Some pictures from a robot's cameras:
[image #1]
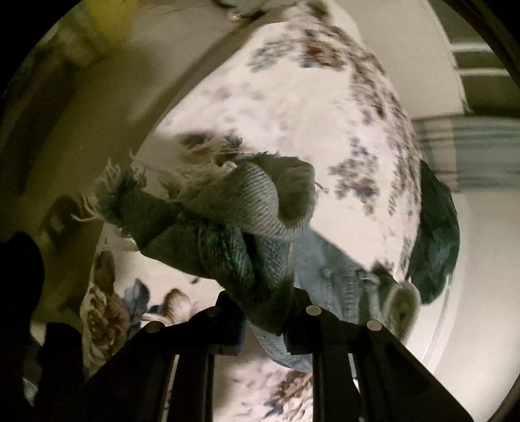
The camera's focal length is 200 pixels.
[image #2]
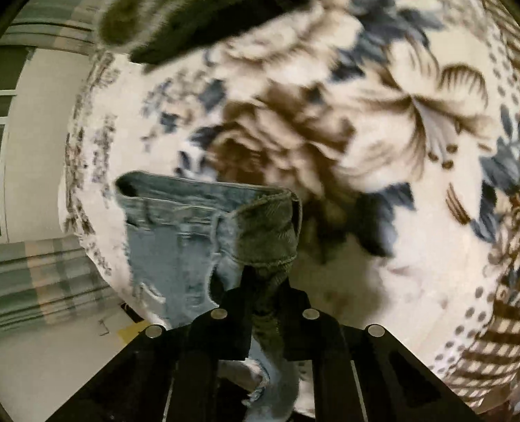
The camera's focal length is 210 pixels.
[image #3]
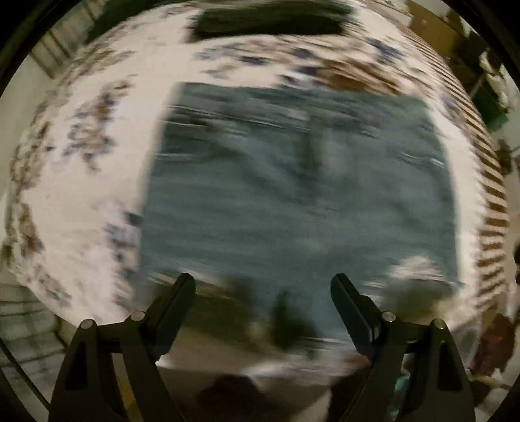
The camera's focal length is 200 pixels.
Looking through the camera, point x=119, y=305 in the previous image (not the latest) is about 138.3 centimeters away.
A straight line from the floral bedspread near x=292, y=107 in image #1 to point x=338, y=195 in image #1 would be 17.6 centimeters long.
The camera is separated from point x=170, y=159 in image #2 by 22.3 centimeters.
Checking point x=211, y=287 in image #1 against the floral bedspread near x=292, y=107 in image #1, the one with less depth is point x=211, y=287 in image #1.
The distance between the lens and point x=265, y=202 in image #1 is 7.7 centimeters.
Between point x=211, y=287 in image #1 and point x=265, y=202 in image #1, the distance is 18.8 centimeters.
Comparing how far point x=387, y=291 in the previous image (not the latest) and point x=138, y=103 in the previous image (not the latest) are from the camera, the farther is point x=138, y=103 in the previous image (not the latest).
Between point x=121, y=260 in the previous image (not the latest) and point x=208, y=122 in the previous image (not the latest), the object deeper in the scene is point x=121, y=260 in the previous image (not the latest).
